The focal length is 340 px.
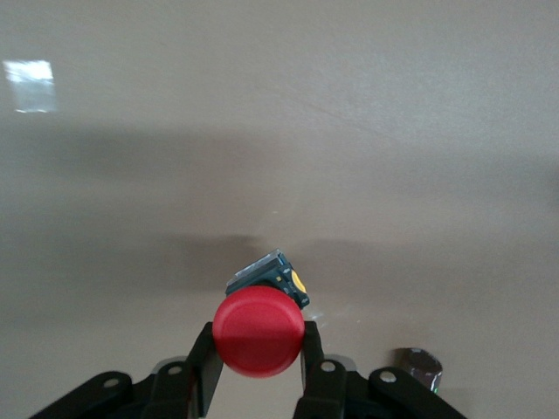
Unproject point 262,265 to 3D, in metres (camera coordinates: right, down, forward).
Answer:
(-0.011, 0.029, 0.185)

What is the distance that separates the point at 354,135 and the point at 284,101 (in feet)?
0.17

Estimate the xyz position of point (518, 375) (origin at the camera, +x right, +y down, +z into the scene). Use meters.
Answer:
(0.204, 0.140, 0.290)

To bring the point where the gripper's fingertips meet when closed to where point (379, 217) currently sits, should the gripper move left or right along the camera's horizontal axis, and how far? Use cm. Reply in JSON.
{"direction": "right", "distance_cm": 8.1}

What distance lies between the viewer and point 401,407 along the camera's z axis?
9.5 cm

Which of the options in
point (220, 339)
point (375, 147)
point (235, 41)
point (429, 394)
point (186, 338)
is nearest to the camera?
point (429, 394)

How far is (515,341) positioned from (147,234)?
0.31 m

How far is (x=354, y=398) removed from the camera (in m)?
0.11

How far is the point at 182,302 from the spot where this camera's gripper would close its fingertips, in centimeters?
10.9

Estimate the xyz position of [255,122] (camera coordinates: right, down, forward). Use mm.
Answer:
(-18, -60, 223)

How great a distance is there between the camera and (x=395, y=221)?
247mm

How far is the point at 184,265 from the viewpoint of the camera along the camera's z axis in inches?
9.64

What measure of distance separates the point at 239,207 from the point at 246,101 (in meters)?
0.07

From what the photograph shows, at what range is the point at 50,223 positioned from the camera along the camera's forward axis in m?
0.23

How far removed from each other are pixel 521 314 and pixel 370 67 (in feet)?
0.76

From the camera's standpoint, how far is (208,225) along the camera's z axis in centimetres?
23.9

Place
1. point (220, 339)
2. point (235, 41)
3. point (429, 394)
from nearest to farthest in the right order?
point (429, 394) < point (220, 339) < point (235, 41)

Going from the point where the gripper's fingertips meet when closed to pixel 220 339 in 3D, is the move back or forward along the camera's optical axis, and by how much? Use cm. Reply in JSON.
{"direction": "back", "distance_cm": 2.7}

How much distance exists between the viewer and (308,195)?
0.24m

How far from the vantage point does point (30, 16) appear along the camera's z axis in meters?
0.20

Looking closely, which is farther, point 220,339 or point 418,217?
point 418,217

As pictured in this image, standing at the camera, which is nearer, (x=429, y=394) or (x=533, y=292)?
(x=429, y=394)

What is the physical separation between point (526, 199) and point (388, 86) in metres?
0.14

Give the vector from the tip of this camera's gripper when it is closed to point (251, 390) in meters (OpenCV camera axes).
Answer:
(-0.015, 0.083, 0.112)

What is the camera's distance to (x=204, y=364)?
5.07 inches

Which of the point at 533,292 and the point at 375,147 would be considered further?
the point at 533,292

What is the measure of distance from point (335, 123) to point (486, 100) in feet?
0.34
